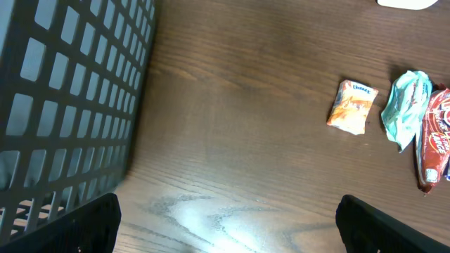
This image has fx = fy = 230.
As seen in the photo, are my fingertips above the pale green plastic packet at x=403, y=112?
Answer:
no
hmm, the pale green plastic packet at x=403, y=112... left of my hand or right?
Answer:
right
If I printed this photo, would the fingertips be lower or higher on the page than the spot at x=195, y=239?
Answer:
higher
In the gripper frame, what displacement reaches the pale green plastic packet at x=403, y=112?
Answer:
25.8 centimetres right, then 5.4 centimetres down, then 23.5 centimetres forward
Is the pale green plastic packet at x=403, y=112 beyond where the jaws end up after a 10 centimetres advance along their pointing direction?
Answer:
yes
